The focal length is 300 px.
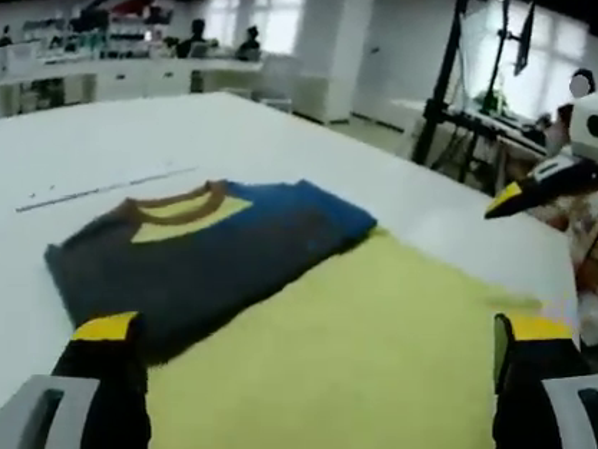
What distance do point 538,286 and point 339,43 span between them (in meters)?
4.387

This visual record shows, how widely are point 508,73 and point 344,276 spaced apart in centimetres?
475.7

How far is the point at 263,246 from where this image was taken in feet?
1.002

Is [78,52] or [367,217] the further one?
[78,52]

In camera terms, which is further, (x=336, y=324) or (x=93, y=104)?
(x=93, y=104)

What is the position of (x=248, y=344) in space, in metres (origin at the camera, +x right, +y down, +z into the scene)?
(-0.037, 0.088, 0.207)

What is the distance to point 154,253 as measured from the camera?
0.263 m

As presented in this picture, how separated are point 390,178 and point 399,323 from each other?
14.20 inches

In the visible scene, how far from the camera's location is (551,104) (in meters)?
2.984

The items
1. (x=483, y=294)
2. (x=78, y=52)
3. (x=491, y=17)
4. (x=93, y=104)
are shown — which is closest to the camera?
(x=483, y=294)

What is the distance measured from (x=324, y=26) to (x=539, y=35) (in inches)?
131.62

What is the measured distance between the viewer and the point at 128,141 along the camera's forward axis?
502mm

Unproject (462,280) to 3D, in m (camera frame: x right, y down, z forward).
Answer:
(0.183, 0.068, 0.306)

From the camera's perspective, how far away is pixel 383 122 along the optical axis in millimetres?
4829

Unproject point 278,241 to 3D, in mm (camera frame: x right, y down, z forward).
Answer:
(-21, 18, 316)

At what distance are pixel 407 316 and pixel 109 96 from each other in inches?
90.43

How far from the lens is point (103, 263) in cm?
23.4

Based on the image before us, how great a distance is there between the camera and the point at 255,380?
183 millimetres

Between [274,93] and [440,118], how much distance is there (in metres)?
1.742

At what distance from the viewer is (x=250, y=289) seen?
0.818 feet

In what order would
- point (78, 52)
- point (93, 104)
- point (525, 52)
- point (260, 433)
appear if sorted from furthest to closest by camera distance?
1. point (78, 52)
2. point (525, 52)
3. point (93, 104)
4. point (260, 433)

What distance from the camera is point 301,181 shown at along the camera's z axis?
0.454 m

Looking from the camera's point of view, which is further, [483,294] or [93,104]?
[93,104]
